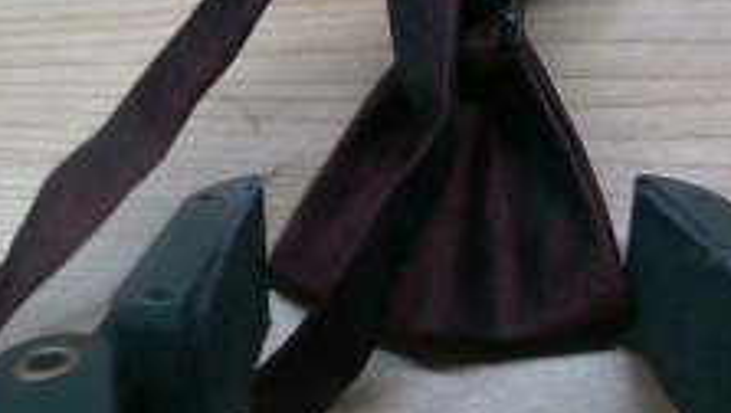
Measure how far the strap near (106,145) and the point at (244,319) are from each other. Report lengths in cm. Tell me briefly.

6.2 cm

What is the distance between the camera and the point at (509,103) in cm? Tell me briefly.

That's 9.8 cm.

How far off is the point at (572,175) from whoever took this picture in cm? Tell me briefly.

About 9.4 cm.

Find the distance between the strap near (106,145) and the camera. Report lengths in cm. Tell me briefly.

Roughly 13.2 cm.

Find the distance between the point at (122,195) and the camera. Report lengths in cm. Tell me briefly.

The camera is 12.7 cm from the point at (122,195).

